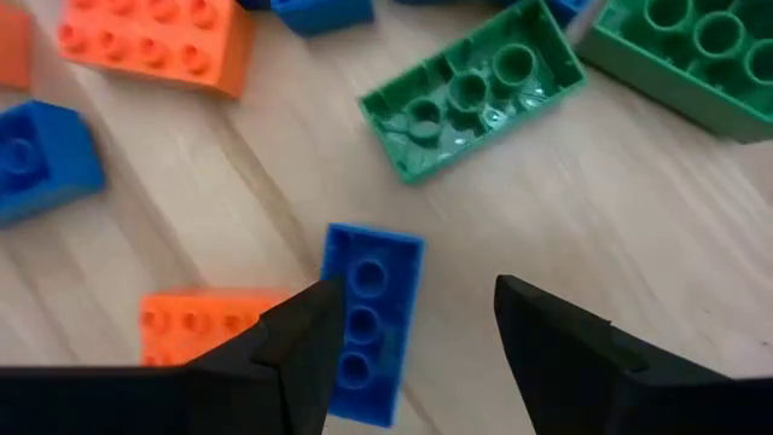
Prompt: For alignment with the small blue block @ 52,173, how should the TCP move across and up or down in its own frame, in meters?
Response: Go 0.133m to the left and 0.022m up.

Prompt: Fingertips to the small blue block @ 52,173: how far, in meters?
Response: 0.141m away.

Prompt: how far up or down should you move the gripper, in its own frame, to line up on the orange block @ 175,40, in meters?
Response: It's 0.067m up.

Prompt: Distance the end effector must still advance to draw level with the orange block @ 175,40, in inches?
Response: Approximately 2.1in.

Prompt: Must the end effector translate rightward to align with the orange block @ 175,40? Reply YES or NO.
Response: NO.

